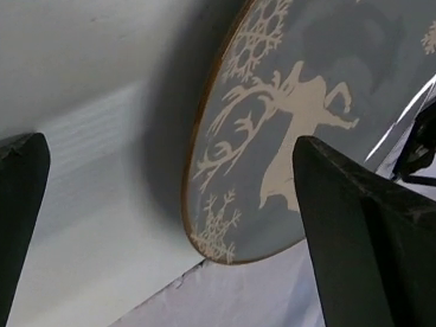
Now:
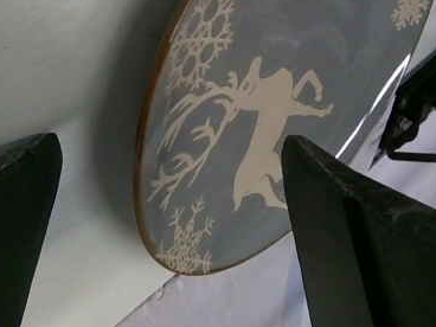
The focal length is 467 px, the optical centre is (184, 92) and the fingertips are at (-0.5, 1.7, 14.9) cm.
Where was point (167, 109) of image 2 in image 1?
[220, 95]
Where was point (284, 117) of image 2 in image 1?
[314, 124]
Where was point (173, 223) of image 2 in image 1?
[207, 208]
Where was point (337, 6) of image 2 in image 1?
[374, 23]
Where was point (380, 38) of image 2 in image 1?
[409, 60]
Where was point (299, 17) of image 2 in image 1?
[340, 28]
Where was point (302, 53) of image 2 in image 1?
[338, 64]
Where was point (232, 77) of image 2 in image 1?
[276, 76]
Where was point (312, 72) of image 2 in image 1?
[344, 84]
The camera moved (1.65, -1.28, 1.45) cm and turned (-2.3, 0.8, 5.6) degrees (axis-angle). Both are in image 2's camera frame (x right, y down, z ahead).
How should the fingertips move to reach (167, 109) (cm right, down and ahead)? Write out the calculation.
Same point in image 1: (220, 95)
Lens distortion: small
Corrected for the turn = (220, 95) rotated by (2.3, -0.8, -5.6) degrees = (213, 73)
Parallax in x = 213 - 167 = 46 px
Pixels from centre = 213 - 184 = 29 px
Depth = (focal length · move right - pixels from centre · move ahead) / parallax = (467 · 1.65 - 29 · 1.45) / 46 = (770.55 - 42.05) / 46 = 728.5 / 46 = 15.8 cm
Right of the camera = (x - centre x) · depth / focal length = (167 - 184) · 15.8 / 467 = -0.6 cm
Down from the camera = (y - centre y) · depth / focal length = (109 - 92) · 15.8 / 467 = 0.6 cm
Offset = (right, down, depth) - fingertips = (-0.6, 0.6, 15.8) - (-0.5, 1.7, 14.9) = (-0.1, -1.1, 0.9) cm
If I closed now, would that point be between the fingertips? maybe
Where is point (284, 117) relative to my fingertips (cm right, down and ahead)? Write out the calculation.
Same point in image 1: (314, 124)
Lens distortion: small
Corrected for the turn = (314, 124) rotated by (2.3, -0.8, -5.6) degrees = (308, 93)
Parallax in x = 308 - 284 = 24 px
Pixels from centre = 308 - 184 = 124 px
Depth = (focal length · move right - pixels from centre · move ahead) / parallax = (467 · 1.65 - 124 · 1.45) / 24 = (770.55 - 179.8) / 24 = 590.75 / 24 = 24.6 cm
Right of the camera = (x - centre x) · depth / focal length = (284 - 184) · 24.6 / 467 = 5.3 cm
Down from the camera = (y - centre y) · depth / focal length = (117 - 92) · 24.6 / 467 = 1.3 cm
Offset = (right, down, depth) - fingertips = (5.3, 1.3, 24.6) - (-0.5, 1.7, 14.9) = (5.8, -0.4, 9.7) cm
If I closed now, would that point be between the fingertips? no
